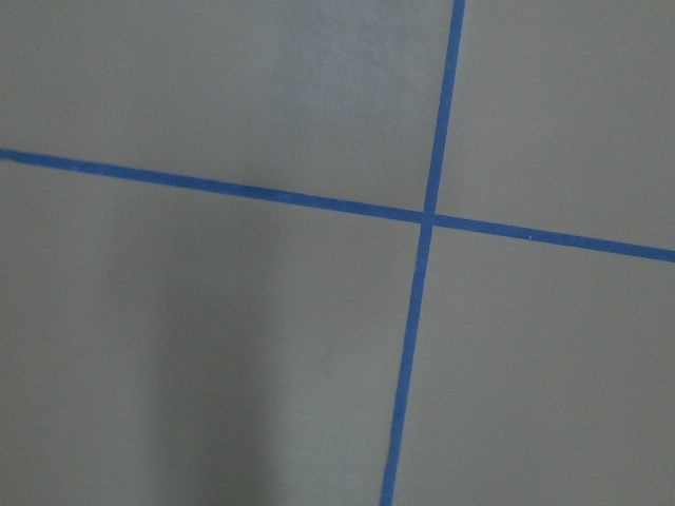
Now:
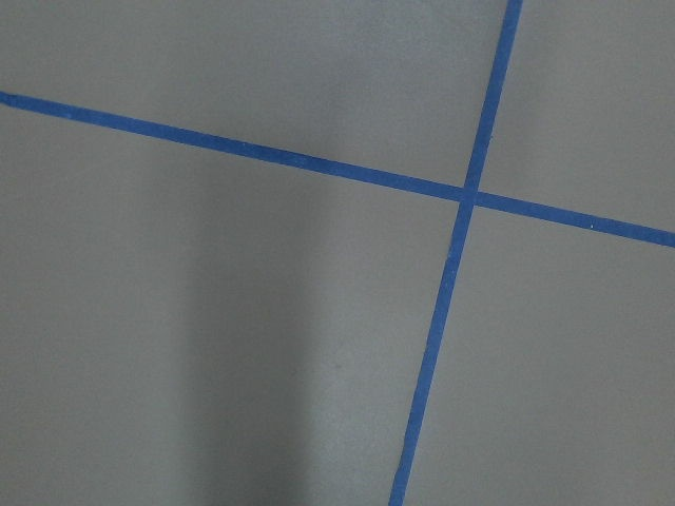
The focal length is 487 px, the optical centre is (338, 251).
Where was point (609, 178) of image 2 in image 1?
[538, 198]
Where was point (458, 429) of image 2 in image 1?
[435, 423]
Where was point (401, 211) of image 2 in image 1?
[372, 234]
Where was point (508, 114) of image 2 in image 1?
[454, 151]
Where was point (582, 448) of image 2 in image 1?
[543, 431]
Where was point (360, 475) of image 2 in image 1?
[352, 474]
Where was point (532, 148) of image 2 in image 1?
[475, 177]
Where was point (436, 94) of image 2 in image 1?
[394, 137]
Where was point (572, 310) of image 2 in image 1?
[521, 309]
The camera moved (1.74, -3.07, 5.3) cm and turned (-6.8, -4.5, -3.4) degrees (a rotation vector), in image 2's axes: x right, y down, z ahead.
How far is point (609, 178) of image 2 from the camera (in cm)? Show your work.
Match in image 1: (538, 198)
Lens distortion: small
Without the rotation = (538, 198) rotated by (6.8, 4.5, 3.4) degrees = (594, 149)
Disparity in y = 149 - 178 = -29 px
Pixels from centre = 149 - 251 = -102 px
Depth = (focal length * move down - pixels from centre * move ahead) / disparity = (487 * (-3.07) - (-102) * 5.3) / (-29) = (-1495.09 - (-540.6)) / (-29) = -954.49 / (-29) = 32.9 cm
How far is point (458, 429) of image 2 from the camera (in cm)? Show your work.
Match in image 1: (435, 423)
Lens distortion: small
Without the rotation = (435, 423) rotated by (6.8, 4.5, 3.4) degrees = (463, 369)
Disparity in y = 369 - 429 = -60 px
Pixels from centre = 369 - 251 = 118 px
Depth = (focal length * move down - pixels from centre * move ahead) / disparity = (487 * (-3.07) - 118 * 5.3) / (-60) = (-1495.09 - 625.4) / (-60) = -2120.49 / (-60) = 35.3 cm
